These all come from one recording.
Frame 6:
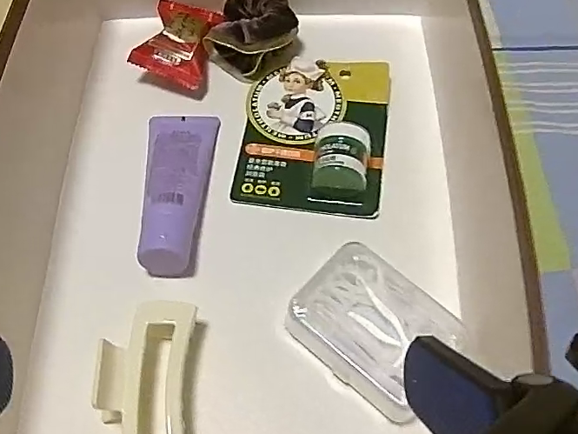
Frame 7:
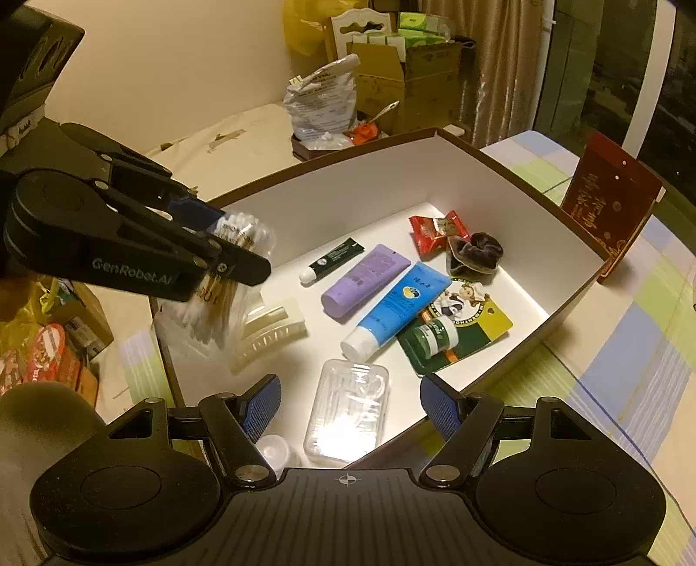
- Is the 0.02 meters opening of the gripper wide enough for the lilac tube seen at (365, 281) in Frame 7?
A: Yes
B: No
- B
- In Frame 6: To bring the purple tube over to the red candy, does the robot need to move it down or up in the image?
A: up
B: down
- A
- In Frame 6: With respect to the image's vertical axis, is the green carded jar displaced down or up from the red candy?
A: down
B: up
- A
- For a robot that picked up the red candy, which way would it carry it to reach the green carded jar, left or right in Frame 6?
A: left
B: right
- B
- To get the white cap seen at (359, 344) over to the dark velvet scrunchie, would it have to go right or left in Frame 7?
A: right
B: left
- A
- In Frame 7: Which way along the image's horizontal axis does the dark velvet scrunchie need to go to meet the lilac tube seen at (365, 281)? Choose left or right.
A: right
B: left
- B
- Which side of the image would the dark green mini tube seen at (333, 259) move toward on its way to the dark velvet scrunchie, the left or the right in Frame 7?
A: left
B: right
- B
